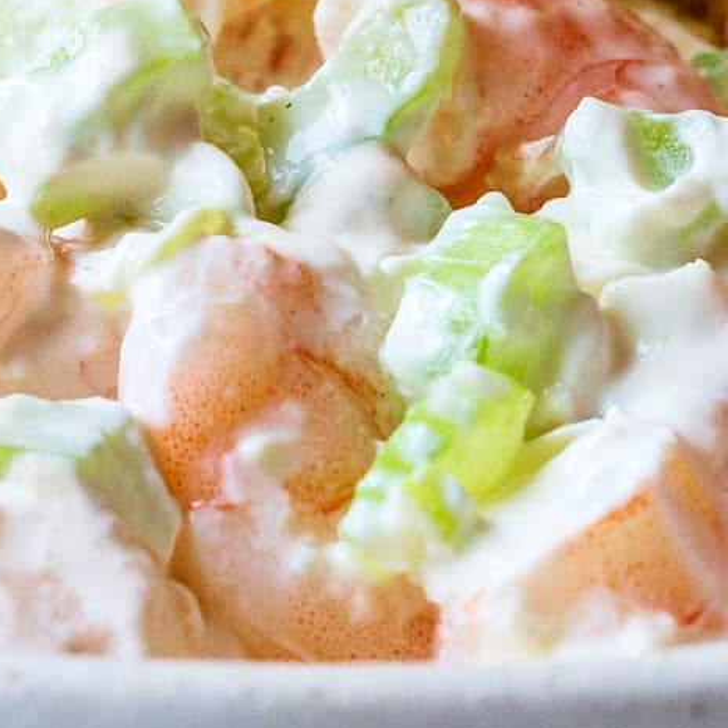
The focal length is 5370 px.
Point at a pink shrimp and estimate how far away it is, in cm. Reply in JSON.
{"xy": [269, 444], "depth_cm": 30.7}
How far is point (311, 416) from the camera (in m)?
0.31
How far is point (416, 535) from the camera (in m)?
0.30
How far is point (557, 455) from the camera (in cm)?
30.3
